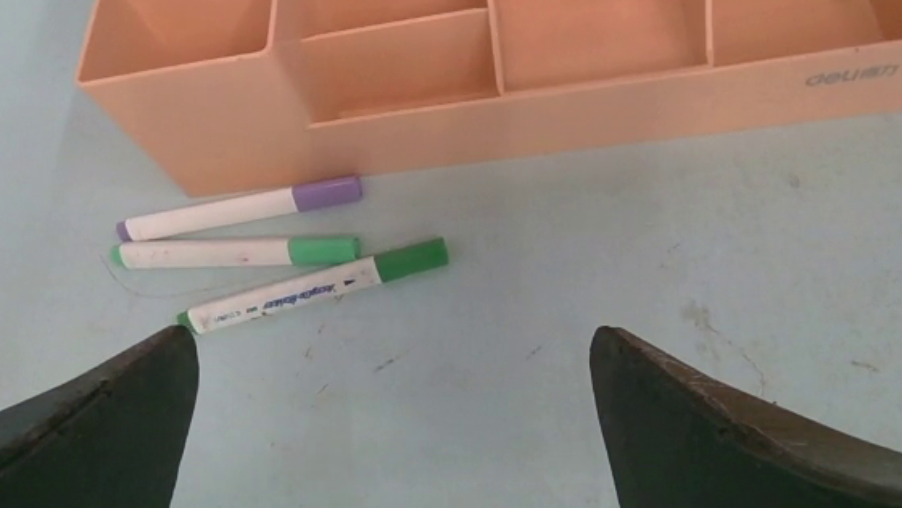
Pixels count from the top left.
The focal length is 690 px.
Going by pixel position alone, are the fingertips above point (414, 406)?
Yep.
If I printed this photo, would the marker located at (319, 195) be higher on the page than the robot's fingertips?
Yep.
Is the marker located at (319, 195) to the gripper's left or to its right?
Left.
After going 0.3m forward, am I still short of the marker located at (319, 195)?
Nope.
